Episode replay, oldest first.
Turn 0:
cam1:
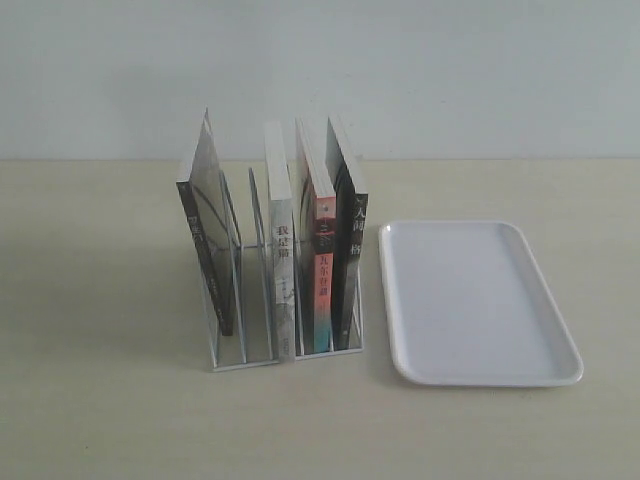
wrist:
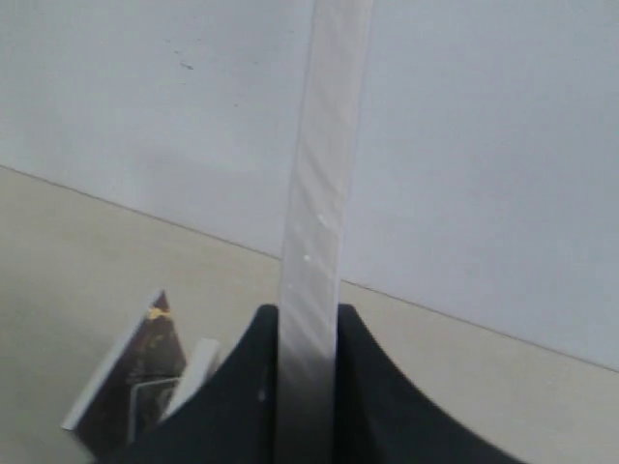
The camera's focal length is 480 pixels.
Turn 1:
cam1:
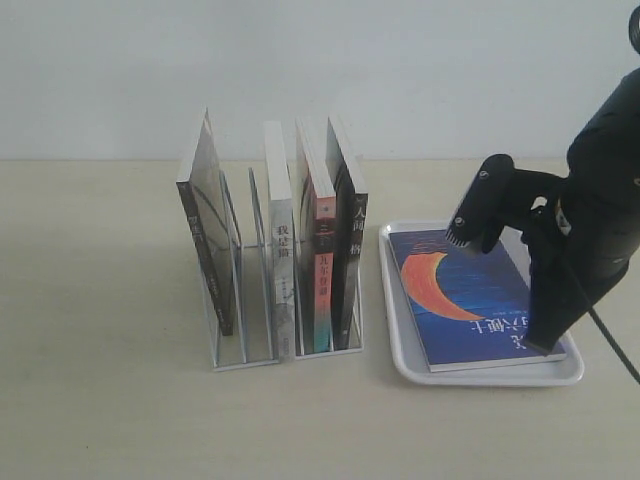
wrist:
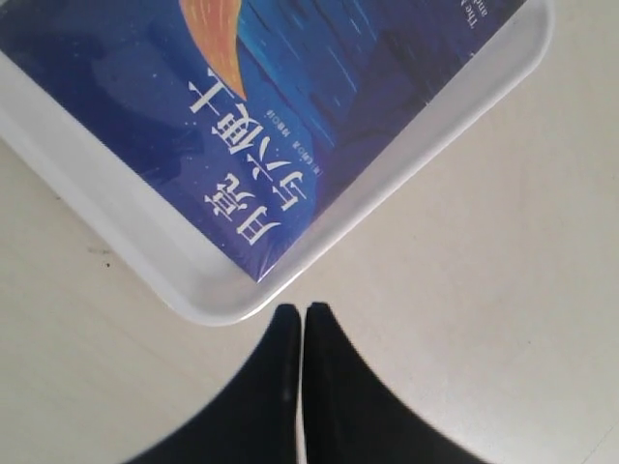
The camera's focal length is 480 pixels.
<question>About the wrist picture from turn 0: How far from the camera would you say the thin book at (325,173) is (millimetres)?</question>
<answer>87mm.</answer>
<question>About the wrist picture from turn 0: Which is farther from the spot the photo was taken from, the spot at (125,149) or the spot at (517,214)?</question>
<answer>The spot at (125,149).</answer>
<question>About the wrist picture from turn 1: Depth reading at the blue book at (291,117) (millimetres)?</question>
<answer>218mm.</answer>
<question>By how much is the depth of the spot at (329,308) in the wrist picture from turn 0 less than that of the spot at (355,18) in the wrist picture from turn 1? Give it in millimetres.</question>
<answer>132mm.</answer>
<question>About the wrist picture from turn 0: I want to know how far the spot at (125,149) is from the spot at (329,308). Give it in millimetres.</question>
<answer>741mm.</answer>
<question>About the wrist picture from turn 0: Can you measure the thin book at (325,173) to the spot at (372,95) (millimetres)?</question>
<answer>429mm.</answer>
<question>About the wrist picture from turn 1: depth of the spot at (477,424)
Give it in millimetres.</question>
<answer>364mm.</answer>
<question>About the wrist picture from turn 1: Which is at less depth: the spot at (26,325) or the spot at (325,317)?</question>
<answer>The spot at (325,317).</answer>
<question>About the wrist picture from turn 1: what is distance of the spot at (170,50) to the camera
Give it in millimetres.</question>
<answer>188mm.</answer>
